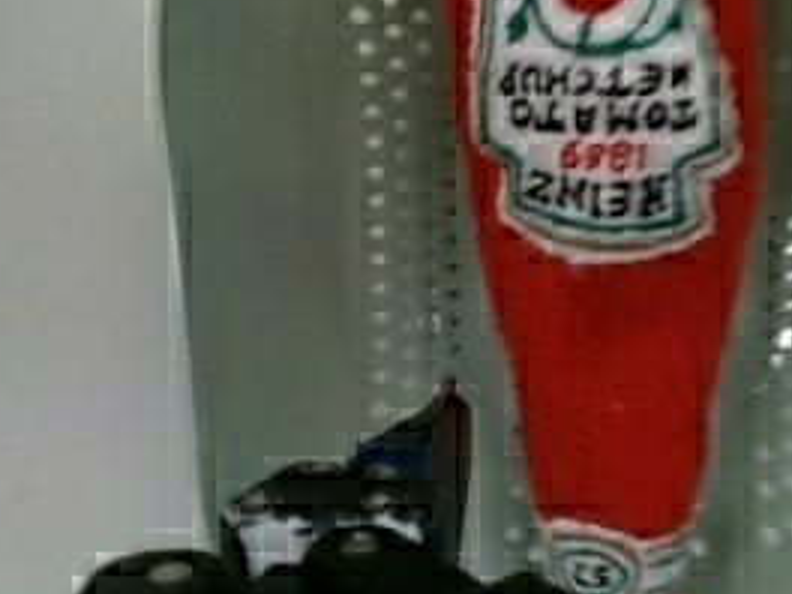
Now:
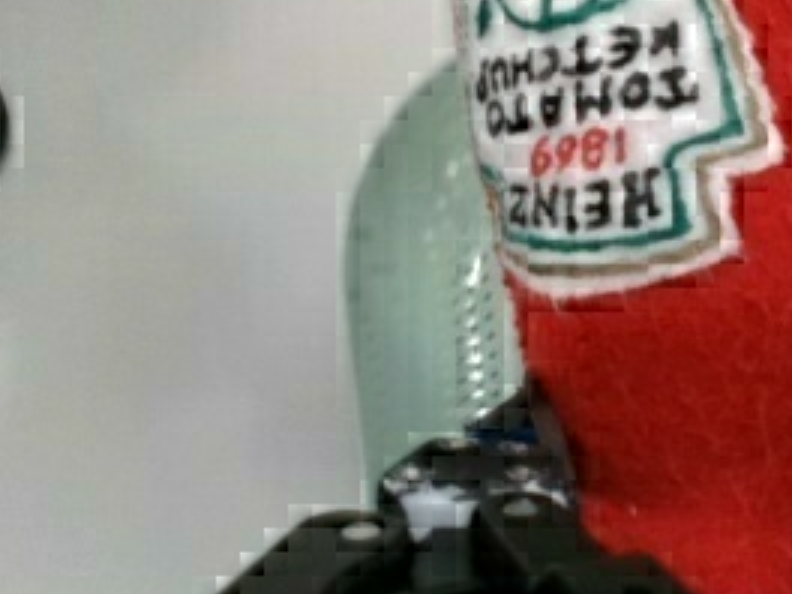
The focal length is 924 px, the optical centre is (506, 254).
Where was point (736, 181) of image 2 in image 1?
moved
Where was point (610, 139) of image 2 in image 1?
moved
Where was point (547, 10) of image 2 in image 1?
moved
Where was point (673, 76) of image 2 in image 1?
moved
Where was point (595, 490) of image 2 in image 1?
moved
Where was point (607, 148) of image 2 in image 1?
moved
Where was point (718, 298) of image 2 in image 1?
moved
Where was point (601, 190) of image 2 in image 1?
moved
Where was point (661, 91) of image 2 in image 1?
moved
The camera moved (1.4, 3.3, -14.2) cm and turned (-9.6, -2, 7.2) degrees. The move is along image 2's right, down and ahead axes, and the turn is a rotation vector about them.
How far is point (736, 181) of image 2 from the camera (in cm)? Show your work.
Same point in image 1: it moved, so can't triangulate
Estimated depth ≈ 13.3 cm
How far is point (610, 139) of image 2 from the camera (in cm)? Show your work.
Same point in image 1: it moved, so can't triangulate
Estimated depth ≈ 13.5 cm
